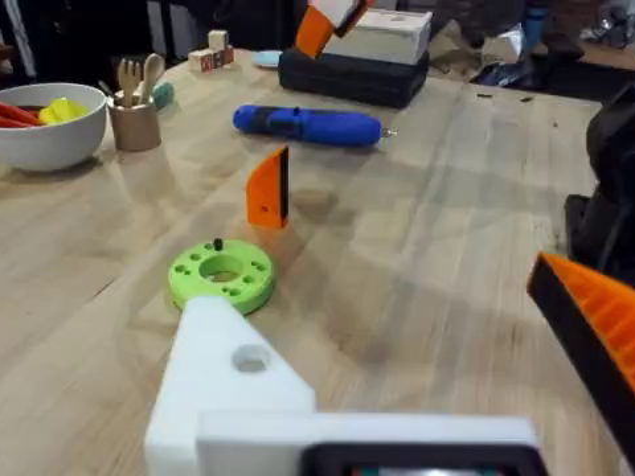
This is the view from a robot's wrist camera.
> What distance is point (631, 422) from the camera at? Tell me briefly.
Roughly 14.2 cm.
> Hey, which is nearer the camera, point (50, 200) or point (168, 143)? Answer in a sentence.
That's point (50, 200).
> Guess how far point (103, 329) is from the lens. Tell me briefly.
Close to 37.6 cm.
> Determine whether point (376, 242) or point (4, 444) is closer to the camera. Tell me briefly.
Point (4, 444), by the look of it.
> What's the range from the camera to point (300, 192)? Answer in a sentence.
That's 56.2 cm.
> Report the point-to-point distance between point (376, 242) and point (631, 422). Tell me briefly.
About 35.0 cm.
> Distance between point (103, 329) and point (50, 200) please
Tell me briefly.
Straight line: 22.7 cm.
